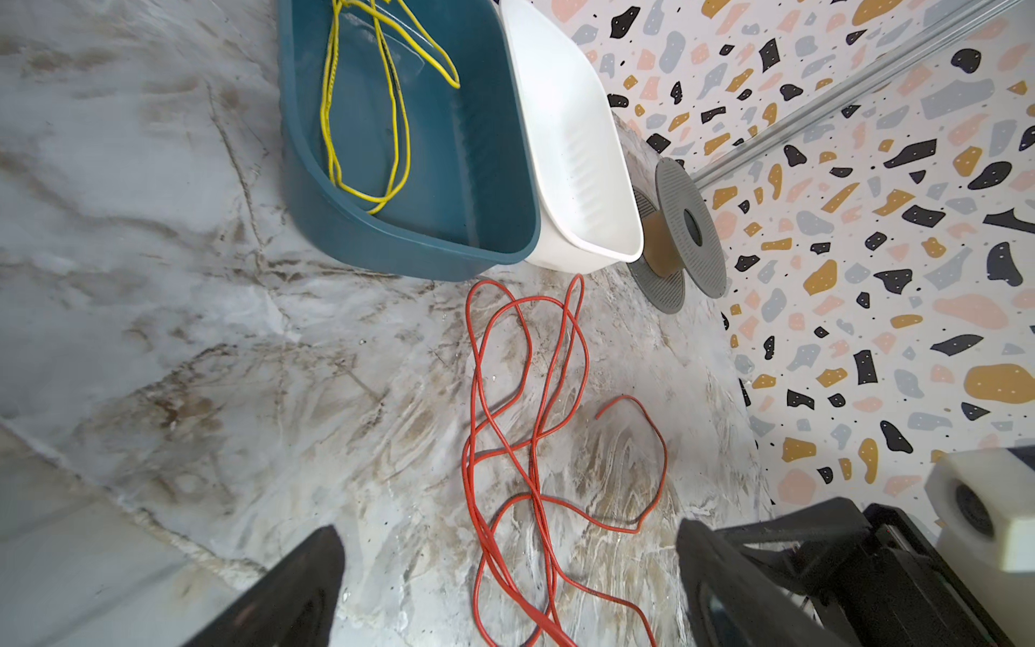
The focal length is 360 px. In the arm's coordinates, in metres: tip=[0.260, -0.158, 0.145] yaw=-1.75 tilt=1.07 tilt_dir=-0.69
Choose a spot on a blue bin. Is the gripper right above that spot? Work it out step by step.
Blue bin: pixel (458, 223)
Going straight down, the gripper lands at: (333, 533)
Offset right in the picture ≈ 0.057 m
Offset up in the picture ≈ 0.209 m
Picture right, in the arm's axes = (cos(yaw), sin(yaw)) = (cos(-1.75), sin(-1.75)) = (-0.178, -0.984)
Picture up, in the arm's axes = (-sin(yaw), cos(yaw)) = (0.984, -0.178)
Move = offset right × picture right + offset up × picture up = 0.057 × (-0.178, -0.984) + 0.209 × (0.984, -0.178) = (0.196, -0.093) m
New position = tip + move = (0.260, -0.158) + (0.196, -0.093) = (0.456, -0.251) m
Distance to move = √(0.196² + (-0.093)²) = 0.217 m
Lined up (within 0.02 m)? 0.217 ≥ 0.02, so no
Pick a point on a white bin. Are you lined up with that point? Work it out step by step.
White bin: pixel (587, 221)
Going straight down, the gripper lands at: (333, 533)
Offset right in the picture ≈ 0.225 m
Offset up in the picture ≈ 0.298 m
Picture right, in the arm's axes = (cos(yaw), sin(yaw)) = (cos(-1.75), sin(-1.75)) = (-0.178, -0.984)
Picture up, in the arm's axes = (-sin(yaw), cos(yaw)) = (0.984, -0.178)
Move = offset right × picture right + offset up × picture up = 0.225 × (-0.178, -0.984) + 0.298 × (0.984, -0.178) = (0.253, -0.274) m
New position = tip + move = (0.260, -0.158) + (0.253, -0.274) = (0.513, -0.432) m
Distance to move = √(0.253² + (-0.274)²) = 0.373 m
Lined up (within 0.02 m)? 0.373 ≥ 0.02, so no
